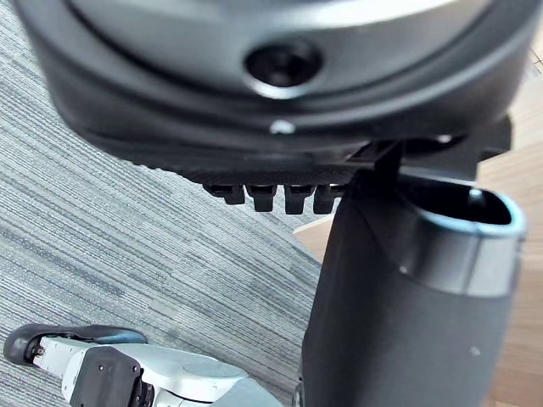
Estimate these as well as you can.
the spot at pixel column 271, row 241 camera range (meters):
0.584
depth of the spot at pixel column 431, row 377 (meters):
0.045
the spot at pixel column 327, row 75/the spot at pixel column 305, row 257 farther from lens:
spot at pixel column 305, row 257
the spot at pixel column 360, row 317 observed depth (meters):
0.052
distance from the spot at pixel column 327, row 75 to the spot at pixel column 431, row 377 (meters):
0.055
the spot at pixel column 123, row 86 distance from the spot at pixel column 246, row 287 (meters):
0.527
the spot at pixel column 246, row 287 depth estimate (meters):
0.538
